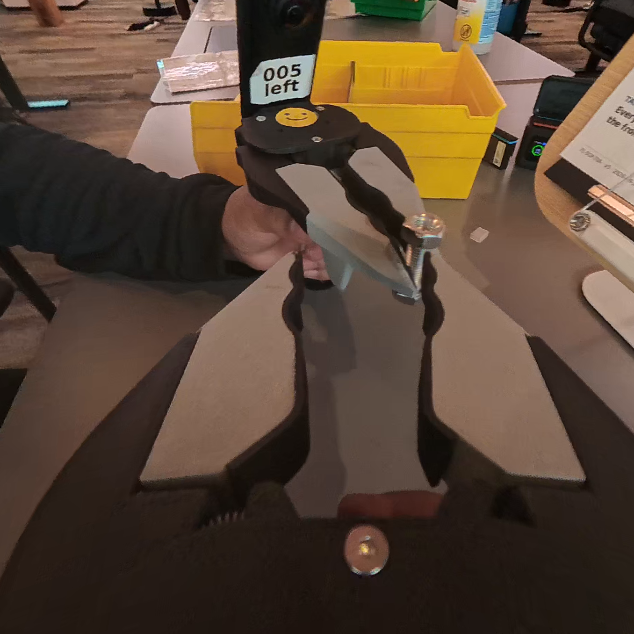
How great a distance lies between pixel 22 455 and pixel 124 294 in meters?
0.129

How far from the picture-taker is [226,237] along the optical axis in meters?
0.300

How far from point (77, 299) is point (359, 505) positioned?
0.897 ft

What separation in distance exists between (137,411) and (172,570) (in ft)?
0.112

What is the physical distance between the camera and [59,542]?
61 millimetres

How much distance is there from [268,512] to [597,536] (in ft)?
0.160

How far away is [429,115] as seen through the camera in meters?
0.315

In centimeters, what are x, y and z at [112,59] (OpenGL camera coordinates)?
(-169.7, 220.4, -328.4)

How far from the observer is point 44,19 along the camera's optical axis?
397.1 cm

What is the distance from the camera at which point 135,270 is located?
33.0 centimetres

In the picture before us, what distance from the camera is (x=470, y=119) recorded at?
0.313 m

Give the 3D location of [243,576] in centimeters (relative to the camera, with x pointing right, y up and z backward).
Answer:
(-0.9, -3.2, -5.1)

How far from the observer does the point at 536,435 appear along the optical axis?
6.6cm

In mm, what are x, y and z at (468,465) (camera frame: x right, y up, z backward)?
(27, -26, -66)

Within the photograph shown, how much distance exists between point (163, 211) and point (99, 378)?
0.131 m

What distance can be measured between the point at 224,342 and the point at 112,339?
243 mm

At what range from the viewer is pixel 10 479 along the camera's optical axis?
0.242 m

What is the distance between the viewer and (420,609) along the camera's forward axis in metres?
0.046
